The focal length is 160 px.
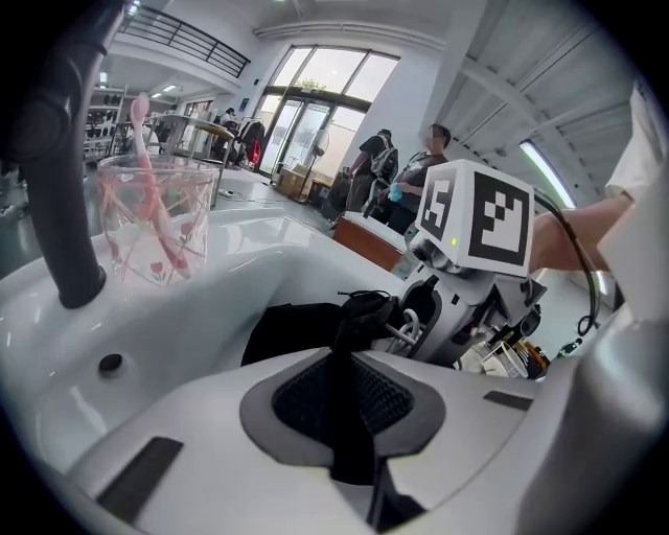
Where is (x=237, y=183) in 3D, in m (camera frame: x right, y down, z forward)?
(-1.616, -1.425, 2.144)

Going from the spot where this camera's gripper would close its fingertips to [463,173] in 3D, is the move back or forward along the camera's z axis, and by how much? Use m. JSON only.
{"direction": "back", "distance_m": 0.041}

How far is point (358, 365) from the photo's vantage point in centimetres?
8.7

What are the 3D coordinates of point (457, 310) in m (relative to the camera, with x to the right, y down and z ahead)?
(0.088, 0.029, 0.097)

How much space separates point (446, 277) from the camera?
0.118 m

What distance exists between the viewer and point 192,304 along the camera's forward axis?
0.107 meters

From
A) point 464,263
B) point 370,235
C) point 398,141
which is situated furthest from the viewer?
point 398,141

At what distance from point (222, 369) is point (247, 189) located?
8.777 feet

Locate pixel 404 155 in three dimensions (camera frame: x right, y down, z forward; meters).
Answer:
(1.273, -2.198, 2.486)

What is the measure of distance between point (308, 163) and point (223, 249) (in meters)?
3.739

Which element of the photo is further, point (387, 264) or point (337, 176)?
point (337, 176)

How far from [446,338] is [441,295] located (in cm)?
3.7

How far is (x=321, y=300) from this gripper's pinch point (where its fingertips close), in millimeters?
151

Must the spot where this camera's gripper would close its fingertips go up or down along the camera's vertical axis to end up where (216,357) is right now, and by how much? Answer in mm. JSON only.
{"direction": "down", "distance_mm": 46}

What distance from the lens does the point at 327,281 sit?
0.252 meters

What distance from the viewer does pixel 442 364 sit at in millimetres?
106

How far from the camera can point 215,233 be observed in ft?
0.530

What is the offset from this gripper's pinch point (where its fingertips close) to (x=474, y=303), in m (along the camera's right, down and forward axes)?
(0.084, -0.031, -0.024)

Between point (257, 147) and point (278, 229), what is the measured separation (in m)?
4.431

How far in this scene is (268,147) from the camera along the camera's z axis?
10.780ft

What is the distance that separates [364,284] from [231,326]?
0.193 meters

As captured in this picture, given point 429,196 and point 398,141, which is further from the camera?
point 398,141

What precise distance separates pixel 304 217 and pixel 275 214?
80.44 inches

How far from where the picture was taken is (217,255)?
14.0cm

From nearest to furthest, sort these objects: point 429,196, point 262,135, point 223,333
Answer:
point 429,196 < point 223,333 < point 262,135

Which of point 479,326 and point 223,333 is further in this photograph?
point 223,333

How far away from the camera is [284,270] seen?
23.1 centimetres
